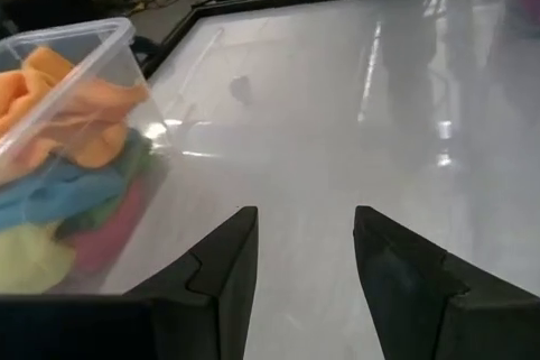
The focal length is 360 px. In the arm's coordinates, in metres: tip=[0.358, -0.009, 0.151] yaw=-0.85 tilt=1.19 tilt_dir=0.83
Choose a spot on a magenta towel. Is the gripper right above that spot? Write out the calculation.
Magenta towel: pixel (99, 243)
Spot straight below the gripper: below the image
Gap right in the image ≈ -0.209 m
Gap up in the image ≈ 0.115 m
Image right, in the arm's axes = (cos(yaw), sin(yaw)) = (cos(-0.85), sin(-0.85)) = (0.660, -0.751)
Image up, in the arm's axes = (-sin(yaw), cos(yaw)) = (0.751, 0.660)
Move = gap right × image right + gap up × image up = -0.209 × (0.660, -0.751) + 0.115 × (0.751, 0.660) = (-0.052, 0.233) m
New position = tip + move = (0.358, -0.009) + (-0.052, 0.233) = (0.306, 0.224) m
Length of the move = √((-0.052)² + 0.233²) = 0.239 m
Lined up (within 0.02 m)? 0.239 ≥ 0.02, so no
